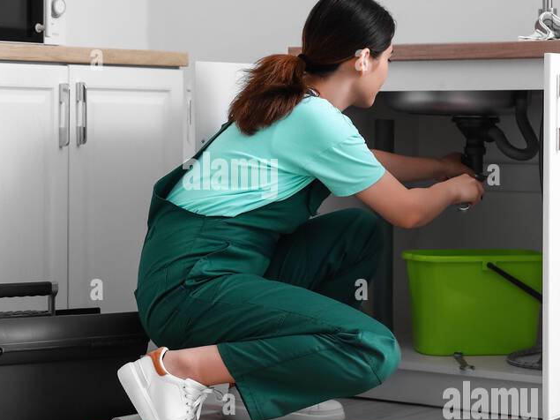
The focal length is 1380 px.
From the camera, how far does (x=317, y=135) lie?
273 centimetres

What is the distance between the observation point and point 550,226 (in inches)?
104

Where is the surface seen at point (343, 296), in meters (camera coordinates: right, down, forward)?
(0.14, 0.19, 3.07)

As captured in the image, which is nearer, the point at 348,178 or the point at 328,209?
the point at 348,178

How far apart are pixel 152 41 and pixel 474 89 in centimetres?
171

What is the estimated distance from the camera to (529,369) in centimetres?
312

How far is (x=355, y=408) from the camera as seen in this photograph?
3.25 meters

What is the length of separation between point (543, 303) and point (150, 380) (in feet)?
2.54

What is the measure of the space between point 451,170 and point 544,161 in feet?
1.63

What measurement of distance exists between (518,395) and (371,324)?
55cm

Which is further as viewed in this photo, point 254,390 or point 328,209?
point 328,209

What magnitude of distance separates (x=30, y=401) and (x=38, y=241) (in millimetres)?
494

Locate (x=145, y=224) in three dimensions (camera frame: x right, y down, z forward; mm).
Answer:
(-338, 37, 3474)

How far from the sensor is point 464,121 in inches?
129

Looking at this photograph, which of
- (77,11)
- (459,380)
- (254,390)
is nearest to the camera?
(254,390)

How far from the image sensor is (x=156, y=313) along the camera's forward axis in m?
2.83

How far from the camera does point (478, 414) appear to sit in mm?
3159

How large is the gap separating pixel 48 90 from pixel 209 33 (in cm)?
121

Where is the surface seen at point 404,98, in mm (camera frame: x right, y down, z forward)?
(282, -253, 3148)

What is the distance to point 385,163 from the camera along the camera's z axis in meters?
3.05

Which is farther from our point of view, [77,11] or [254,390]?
[77,11]

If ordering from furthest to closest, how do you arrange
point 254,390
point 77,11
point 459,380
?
point 77,11
point 459,380
point 254,390

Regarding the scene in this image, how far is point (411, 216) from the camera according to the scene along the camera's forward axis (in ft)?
9.16
